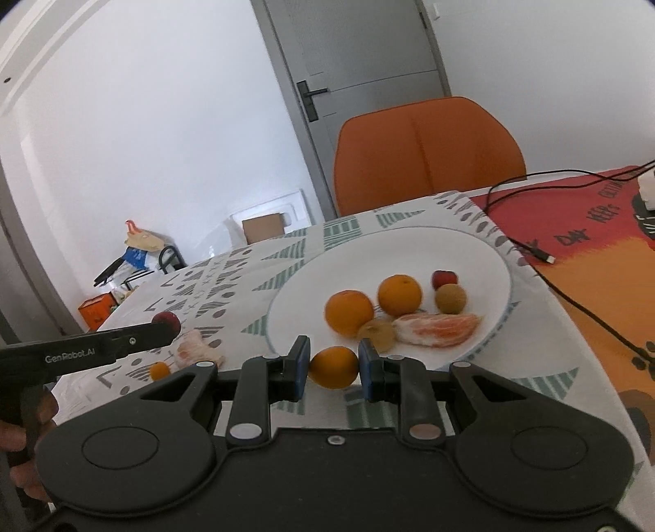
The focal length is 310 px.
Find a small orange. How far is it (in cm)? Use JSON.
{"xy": [334, 366], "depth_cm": 12.2}
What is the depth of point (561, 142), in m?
0.691
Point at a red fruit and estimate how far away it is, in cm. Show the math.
Position in the image: (444, 278)
Endpoints: (431, 282), (456, 274)
Size in pixels = √((456 - 431)² + (282 - 274)²) = 26 px
True size ≈ 2.3 cm
Depth = focal length × true size / size in pixels = 310 × 2.3 / 26 = 27.4 cm
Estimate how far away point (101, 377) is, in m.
0.307
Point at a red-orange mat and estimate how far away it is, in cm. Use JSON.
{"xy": [594, 229], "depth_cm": 27.8}
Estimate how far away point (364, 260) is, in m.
0.323
